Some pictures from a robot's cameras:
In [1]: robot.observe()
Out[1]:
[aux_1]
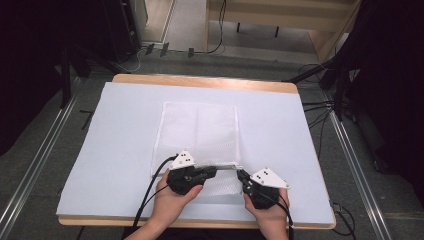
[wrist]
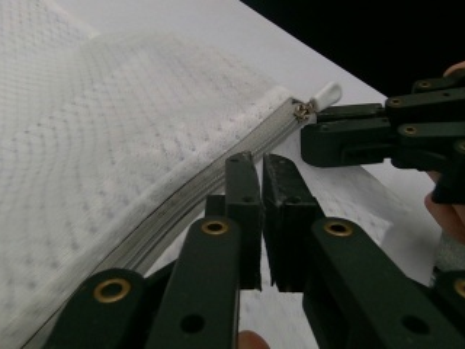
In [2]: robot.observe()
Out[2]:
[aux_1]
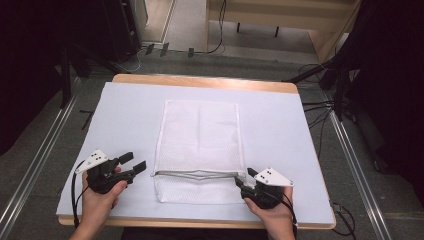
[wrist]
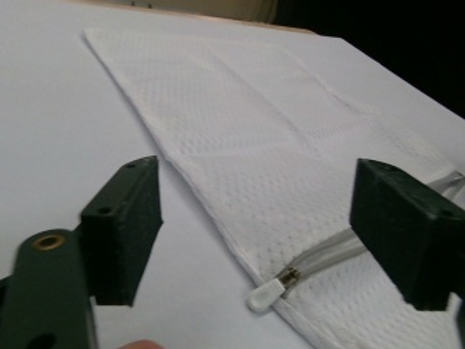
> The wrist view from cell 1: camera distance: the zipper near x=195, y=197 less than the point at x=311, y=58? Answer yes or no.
yes
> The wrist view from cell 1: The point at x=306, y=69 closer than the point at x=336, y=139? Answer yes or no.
no
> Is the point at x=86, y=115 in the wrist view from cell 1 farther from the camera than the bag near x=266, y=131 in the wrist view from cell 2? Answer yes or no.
no
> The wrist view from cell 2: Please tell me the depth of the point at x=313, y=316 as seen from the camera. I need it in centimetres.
about 17.5 cm
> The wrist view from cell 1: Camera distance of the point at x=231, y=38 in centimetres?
about 34.3 cm
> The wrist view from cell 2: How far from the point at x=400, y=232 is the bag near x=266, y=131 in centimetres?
about 22.7 cm
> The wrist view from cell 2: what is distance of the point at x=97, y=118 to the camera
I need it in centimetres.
about 24.2 cm
